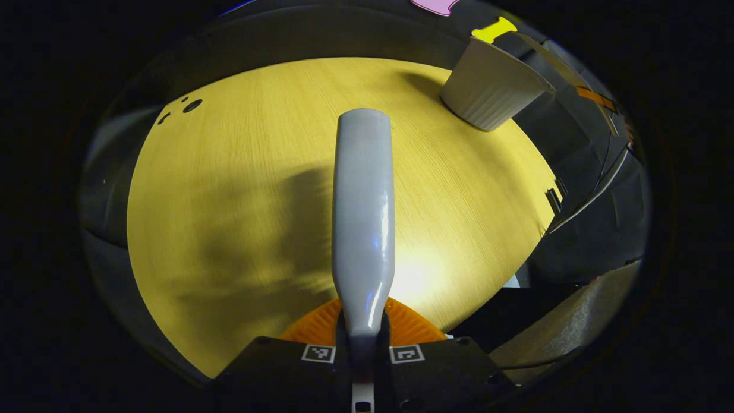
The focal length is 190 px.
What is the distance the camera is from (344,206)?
94 millimetres

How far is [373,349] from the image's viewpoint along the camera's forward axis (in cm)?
7.3

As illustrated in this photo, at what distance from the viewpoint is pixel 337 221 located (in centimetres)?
9.3

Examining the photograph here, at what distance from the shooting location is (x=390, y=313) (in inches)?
3.79

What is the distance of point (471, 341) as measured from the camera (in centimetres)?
5.7

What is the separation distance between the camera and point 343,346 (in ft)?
0.222

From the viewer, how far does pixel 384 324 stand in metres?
0.084

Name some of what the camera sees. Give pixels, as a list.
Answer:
- wooden desktop (222, 202)
- white ribbed garbage bin (490, 90)

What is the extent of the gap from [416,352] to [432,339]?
17 millimetres

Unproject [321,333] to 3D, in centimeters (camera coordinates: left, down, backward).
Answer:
(2.4, 7.5, -7.7)

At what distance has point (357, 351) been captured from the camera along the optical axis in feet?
0.234

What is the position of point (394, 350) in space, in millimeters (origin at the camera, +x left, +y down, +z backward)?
(-12, 71, -59)
